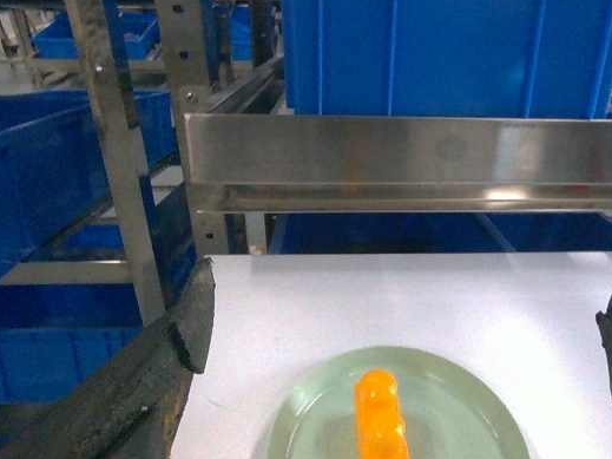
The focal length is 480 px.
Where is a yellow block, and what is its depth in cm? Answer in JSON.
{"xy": [382, 445], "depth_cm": 30.2}
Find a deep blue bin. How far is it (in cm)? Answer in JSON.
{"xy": [39, 176], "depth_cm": 64.9}
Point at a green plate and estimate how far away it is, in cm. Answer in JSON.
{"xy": [464, 435], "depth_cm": 36.0}
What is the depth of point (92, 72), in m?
0.517
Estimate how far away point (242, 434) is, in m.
0.357
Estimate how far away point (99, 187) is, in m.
0.849
